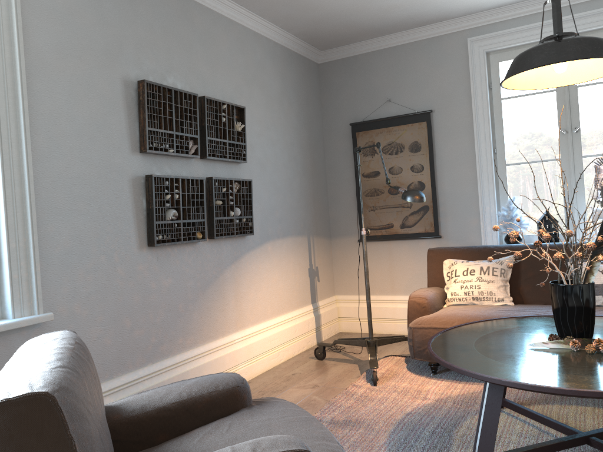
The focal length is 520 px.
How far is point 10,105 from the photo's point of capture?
2328mm

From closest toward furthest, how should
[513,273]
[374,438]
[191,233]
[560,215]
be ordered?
[374,438] → [191,233] → [513,273] → [560,215]

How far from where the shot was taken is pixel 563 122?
4.18m

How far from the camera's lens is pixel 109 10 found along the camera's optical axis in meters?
2.88

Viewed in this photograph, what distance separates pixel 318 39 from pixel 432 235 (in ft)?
6.70

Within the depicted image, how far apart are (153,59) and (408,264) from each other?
2.85 metres

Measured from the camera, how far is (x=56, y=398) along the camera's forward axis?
113 cm

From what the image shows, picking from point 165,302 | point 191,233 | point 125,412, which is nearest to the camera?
point 125,412

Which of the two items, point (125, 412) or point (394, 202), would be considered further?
point (394, 202)

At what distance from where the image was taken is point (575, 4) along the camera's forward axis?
4.08 m

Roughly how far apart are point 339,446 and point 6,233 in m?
1.70

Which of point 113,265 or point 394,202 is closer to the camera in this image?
point 113,265

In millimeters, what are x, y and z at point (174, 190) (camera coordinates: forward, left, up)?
(3138, 766, 194)

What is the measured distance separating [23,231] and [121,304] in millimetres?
685

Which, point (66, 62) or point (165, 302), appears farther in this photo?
point (165, 302)

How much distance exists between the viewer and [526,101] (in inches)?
170

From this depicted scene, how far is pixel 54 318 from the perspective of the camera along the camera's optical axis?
247cm

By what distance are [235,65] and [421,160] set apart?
1.84 meters

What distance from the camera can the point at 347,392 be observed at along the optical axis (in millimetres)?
3203

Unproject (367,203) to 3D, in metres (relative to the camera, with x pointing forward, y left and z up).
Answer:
(4.93, -0.62, 0.18)

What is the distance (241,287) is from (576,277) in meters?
2.25

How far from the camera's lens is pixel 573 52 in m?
2.06

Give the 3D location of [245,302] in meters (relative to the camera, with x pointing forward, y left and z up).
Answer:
(3.84, 0.41, -0.59)
